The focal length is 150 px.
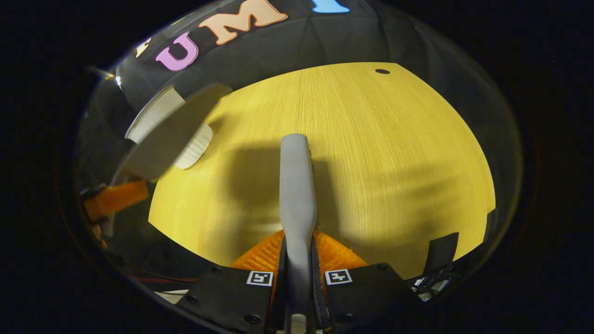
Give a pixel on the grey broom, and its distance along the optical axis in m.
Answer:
(297,195), 0.127 m

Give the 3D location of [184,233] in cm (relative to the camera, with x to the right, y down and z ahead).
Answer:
(-26.9, 14.5, 28.3)

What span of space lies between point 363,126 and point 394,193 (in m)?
0.156

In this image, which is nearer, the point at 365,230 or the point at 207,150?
the point at 365,230

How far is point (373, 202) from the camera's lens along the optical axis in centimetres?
19.6

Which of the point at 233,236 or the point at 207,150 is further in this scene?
the point at 207,150

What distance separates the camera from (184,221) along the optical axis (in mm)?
298

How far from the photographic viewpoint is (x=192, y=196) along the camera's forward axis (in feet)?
1.063

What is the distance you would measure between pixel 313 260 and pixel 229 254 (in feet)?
0.667

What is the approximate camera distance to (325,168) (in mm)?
246

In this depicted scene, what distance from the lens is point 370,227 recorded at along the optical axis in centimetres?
18.4

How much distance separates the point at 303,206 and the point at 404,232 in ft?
0.543

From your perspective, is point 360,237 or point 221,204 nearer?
point 360,237

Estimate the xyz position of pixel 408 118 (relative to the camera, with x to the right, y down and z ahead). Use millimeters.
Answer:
(247, -153, 232)

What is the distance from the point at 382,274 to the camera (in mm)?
60

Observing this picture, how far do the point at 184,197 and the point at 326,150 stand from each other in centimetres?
38.1

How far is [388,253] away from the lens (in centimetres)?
15.8

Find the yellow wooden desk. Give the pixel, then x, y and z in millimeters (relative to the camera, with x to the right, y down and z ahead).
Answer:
(371, 139), at (141, -86, 241)

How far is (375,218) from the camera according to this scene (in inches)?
7.33
